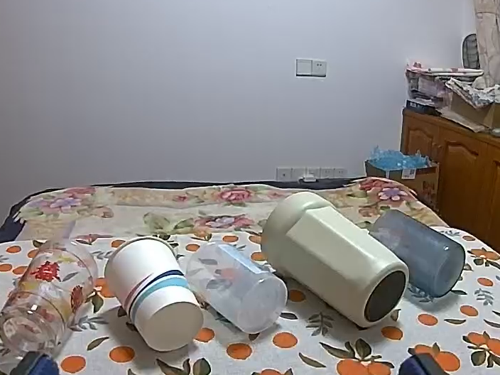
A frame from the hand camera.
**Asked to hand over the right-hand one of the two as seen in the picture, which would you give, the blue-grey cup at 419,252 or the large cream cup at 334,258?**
the blue-grey cup

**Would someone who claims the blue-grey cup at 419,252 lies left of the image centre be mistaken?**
yes

